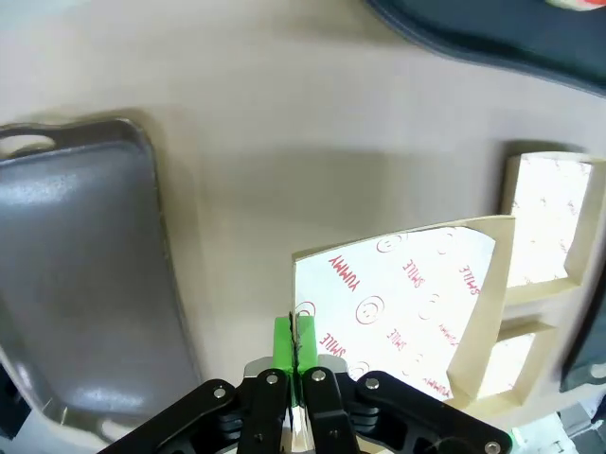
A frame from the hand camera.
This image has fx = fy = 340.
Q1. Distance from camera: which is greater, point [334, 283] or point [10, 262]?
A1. Point [10, 262]

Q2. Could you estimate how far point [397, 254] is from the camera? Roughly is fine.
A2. About 159 mm

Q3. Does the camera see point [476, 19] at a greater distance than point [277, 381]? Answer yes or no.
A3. Yes

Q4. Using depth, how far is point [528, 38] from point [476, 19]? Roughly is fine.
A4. About 57 mm

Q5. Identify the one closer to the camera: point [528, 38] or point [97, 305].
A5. Point [528, 38]

